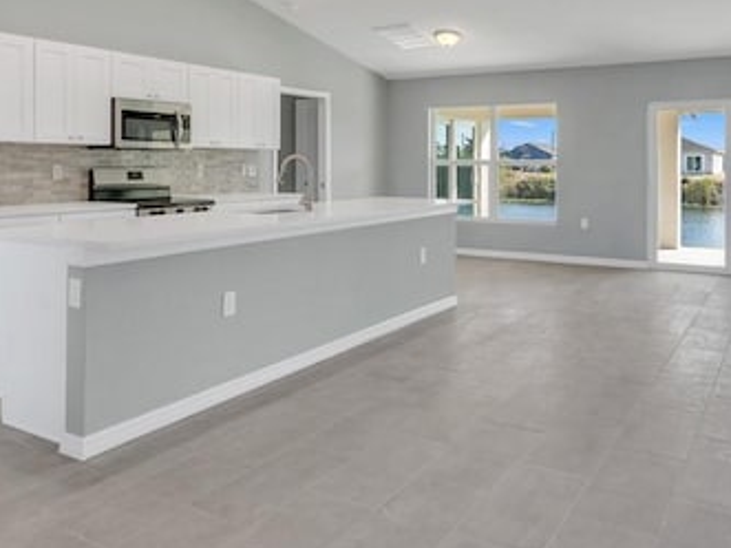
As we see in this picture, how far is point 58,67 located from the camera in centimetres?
513

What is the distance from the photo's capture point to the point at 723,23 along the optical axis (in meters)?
6.13

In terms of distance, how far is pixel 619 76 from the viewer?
7.81 m

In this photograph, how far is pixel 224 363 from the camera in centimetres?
359

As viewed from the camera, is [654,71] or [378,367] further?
[654,71]

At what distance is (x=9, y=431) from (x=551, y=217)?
22.1 ft

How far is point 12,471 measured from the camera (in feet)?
9.50

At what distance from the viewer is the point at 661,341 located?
15.1ft

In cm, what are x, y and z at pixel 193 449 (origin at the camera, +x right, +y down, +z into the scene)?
(-70, 71, 304)

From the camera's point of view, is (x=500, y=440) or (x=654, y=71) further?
(x=654, y=71)

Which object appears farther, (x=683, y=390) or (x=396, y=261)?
(x=396, y=261)

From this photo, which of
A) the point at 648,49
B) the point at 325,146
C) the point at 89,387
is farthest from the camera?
the point at 325,146

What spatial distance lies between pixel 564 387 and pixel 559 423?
0.53 m

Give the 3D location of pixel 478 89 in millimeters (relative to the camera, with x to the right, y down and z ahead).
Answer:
(1507, -2452, 8841)

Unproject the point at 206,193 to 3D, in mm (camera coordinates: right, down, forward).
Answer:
(-1527, -810, 6839)

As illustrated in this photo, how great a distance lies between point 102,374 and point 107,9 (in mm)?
3852

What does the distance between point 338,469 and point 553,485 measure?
821mm

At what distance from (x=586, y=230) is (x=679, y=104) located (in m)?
1.83

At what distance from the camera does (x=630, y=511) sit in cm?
240

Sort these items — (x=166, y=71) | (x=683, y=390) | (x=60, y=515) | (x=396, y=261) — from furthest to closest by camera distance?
1. (x=166, y=71)
2. (x=396, y=261)
3. (x=683, y=390)
4. (x=60, y=515)

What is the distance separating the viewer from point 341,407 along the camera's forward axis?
137 inches

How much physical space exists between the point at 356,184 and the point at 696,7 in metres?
4.63

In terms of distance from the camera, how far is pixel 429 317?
5405 mm
